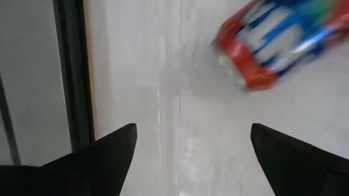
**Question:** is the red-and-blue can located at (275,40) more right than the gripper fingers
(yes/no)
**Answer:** yes

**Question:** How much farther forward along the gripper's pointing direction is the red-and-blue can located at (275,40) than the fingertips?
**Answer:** 0.8 in

